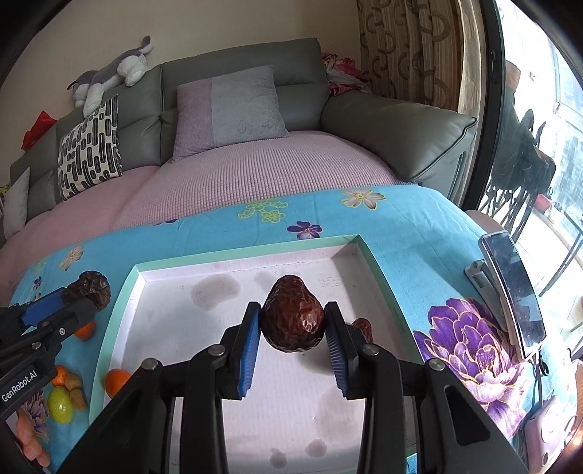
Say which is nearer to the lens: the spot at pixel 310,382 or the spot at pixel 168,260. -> the spot at pixel 310,382
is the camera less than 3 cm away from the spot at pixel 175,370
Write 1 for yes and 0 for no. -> 0
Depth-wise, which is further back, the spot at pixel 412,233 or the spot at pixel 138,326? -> the spot at pixel 412,233
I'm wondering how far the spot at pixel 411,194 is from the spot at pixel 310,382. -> 37.2 cm
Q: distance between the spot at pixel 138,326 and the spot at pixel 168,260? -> 9.0 cm
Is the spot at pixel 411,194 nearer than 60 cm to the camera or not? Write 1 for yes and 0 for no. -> 1
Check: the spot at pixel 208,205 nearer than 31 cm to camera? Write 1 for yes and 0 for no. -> 0
